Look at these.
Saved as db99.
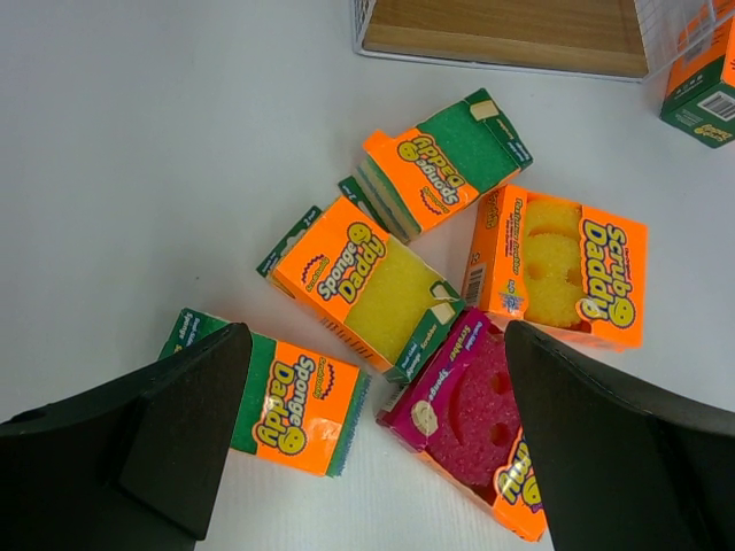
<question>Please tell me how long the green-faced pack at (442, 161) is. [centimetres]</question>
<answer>12.5 cm</answer>
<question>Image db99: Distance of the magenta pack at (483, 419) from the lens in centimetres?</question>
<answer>30.7 cm</answer>
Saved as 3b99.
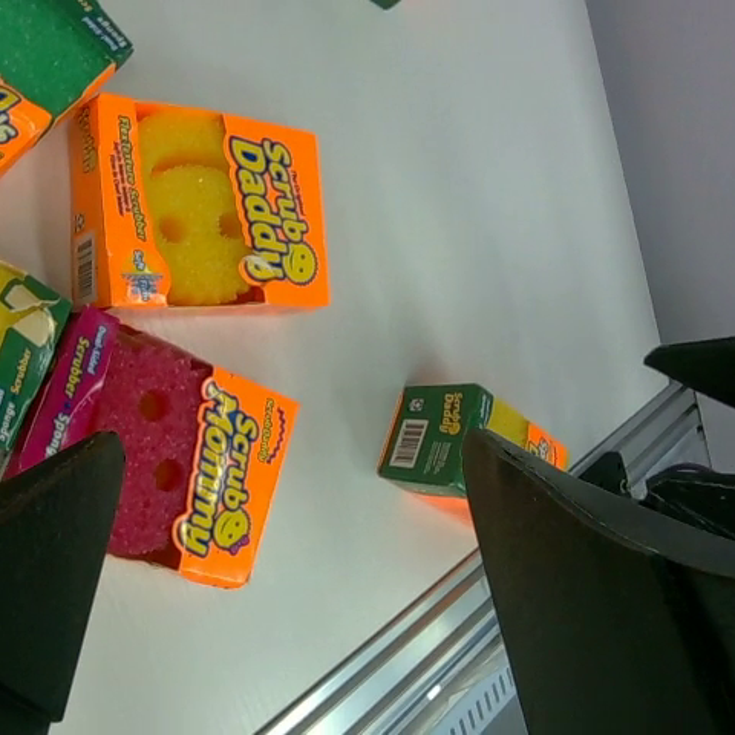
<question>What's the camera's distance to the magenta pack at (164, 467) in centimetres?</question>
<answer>29.2 cm</answer>
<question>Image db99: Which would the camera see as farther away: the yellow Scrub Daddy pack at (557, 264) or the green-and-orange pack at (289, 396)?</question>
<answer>the yellow Scrub Daddy pack</answer>
